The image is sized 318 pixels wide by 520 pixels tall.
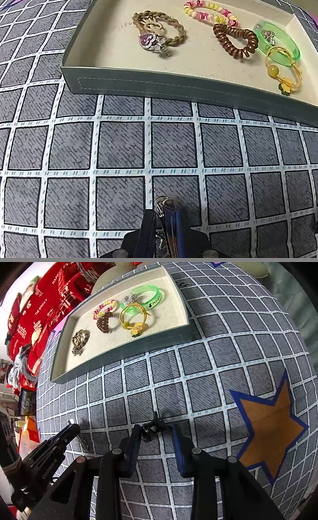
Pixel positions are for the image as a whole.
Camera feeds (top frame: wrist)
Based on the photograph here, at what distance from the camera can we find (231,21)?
0.21m

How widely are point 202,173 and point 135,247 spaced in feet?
0.27

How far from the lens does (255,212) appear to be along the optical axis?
138mm

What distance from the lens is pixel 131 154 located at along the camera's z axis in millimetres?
148

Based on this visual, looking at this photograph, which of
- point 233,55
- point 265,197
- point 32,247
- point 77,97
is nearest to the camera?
point 32,247

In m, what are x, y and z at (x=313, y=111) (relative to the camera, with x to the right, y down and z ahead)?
(0.149, -0.024, 0.159)

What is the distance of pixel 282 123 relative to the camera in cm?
17.9

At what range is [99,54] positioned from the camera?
18.5 cm

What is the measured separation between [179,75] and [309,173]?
15.6 centimetres

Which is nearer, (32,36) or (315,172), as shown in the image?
(315,172)

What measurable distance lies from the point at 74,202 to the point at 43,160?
4.2cm

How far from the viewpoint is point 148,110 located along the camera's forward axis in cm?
16.7

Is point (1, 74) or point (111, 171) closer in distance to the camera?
point (111, 171)

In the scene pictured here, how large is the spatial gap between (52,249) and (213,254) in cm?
11.0

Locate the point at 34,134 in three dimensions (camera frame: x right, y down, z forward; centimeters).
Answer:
(-10.2, 0.1, 14.7)

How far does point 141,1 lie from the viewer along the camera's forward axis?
23.9 centimetres

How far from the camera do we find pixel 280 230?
0.434ft
